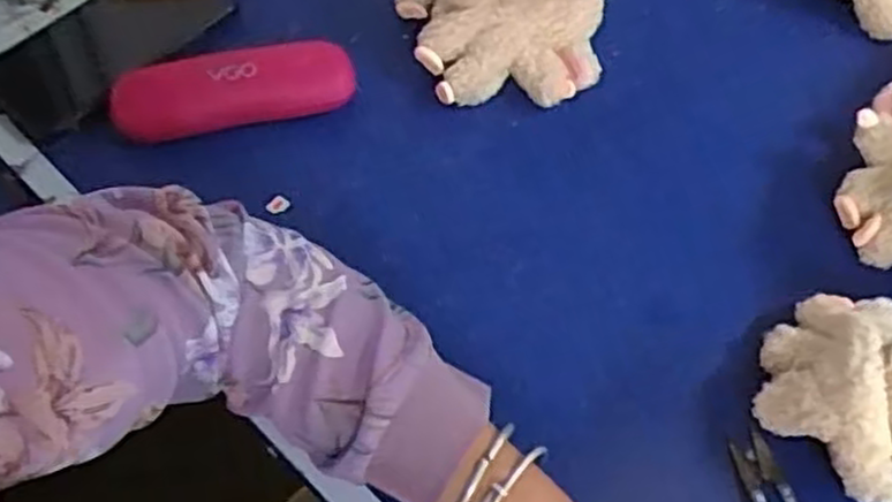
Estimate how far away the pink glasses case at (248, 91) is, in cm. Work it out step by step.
Endpoints: (109, 110), (354, 68)
True size ≈ 15.6 cm
Size in pixels = √((354 - 109)² + (110 - 68)²) = 249 px
Focal length ≈ 870 px
Depth = focal length × true size / size in pixels = 870 × 15.6 / 249 = 54.5 cm
